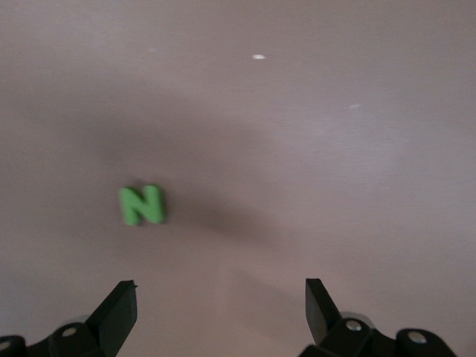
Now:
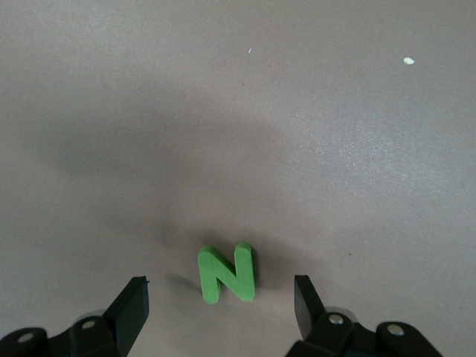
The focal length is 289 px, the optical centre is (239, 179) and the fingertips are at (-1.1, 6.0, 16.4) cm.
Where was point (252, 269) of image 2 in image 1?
[160, 202]
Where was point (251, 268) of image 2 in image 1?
[159, 201]
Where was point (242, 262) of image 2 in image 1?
[151, 196]
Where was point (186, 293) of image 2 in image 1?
[106, 213]
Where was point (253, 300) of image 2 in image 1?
[161, 223]
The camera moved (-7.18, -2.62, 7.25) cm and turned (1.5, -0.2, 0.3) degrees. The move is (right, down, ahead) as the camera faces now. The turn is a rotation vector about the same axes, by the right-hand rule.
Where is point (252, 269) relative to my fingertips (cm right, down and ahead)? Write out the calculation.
Match in image 1: (160, 202)
Lens distortion: small
With the camera's turn undone = (160, 202) rotated by (-1.5, 0.2, -0.3) degrees = (161, 210)
Parallax in x = 161 - 252 = -91 px
Pixels from centre = 161 - 239 = -78 px
Depth = (focal length * move right - pixels from centre * move ahead) / parallax = (289 * (-7.18) - (-78) * 7.25) / (-91) = (-2075.02 - (-565.5)) / (-91) = -1509.52 / (-91) = 16.6 cm
Right of the camera = (x - centre x) * depth / focal length = (252 - 239) * 16.6 / 289 = 0.7 cm
Down from the camera = (y - centre y) * depth / focal length = (269 - 179) * 16.6 / 289 = 5.2 cm
Offset = (right, down, depth) - fingertips = (0.7, 5.2, 16.6) - (-1.1, 6.0, 16.4) = (1.8, -0.8, 0.2) cm
Would closing now pinch that exact spot? yes
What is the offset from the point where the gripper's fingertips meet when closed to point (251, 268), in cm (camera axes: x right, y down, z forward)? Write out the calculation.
Match in image 1: (159, 201)
Lens distortion: small
With the camera's turn undone = (159, 201) rotated by (-1.5, 0.2, -0.3) degrees = (160, 209)
Parallax in x = 160 - 251 = -91 px
Pixels from centre = 160 - 239 = -79 px
Depth = (focal length * move right - pixels from centre * move ahead) / parallax = (289 * (-7.18) - (-79) * 7.25) / (-91) = (-2075.02 - (-572.75)) / (-91) = -1502.27 / (-91) = 16.5 cm
Right of the camera = (x - centre x) * depth / focal length = (251 - 239) * 16.5 / 289 = 0.7 cm
Down from the camera = (y - centre y) * depth / focal length = (268 - 179) * 16.5 / 289 = 5.1 cm
Offset = (right, down, depth) - fingertips = (0.7, 5.1, 16.5) - (-1.1, 6.0, 16.4) = (1.8, -0.9, 0.1) cm
Would closing now pinch that exact spot? yes
